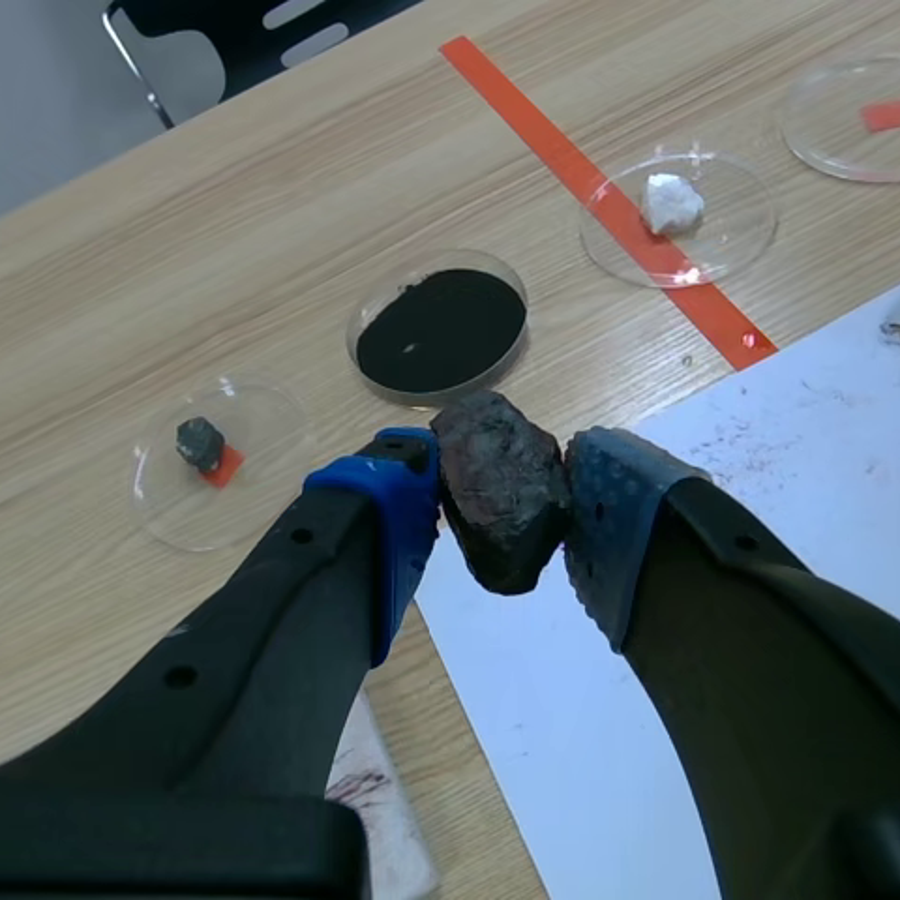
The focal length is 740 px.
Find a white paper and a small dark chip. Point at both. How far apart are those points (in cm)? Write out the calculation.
White paper: at (876, 445), depth ~ 27.8 cm
Small dark chip: at (197, 439), depth ~ 33.7 cm
Difference across the image ~ 27.6 cm
Depth difference = 33.7 - 27.8 = 5.9 cm
Straight-line distance = sqrt(difference across the image**2 + depth difference**2) = sqrt(27.6**2 + 5.9**2) = 28.2 cm
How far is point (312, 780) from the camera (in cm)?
9.9
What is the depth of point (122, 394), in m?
0.392
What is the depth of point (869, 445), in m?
0.278
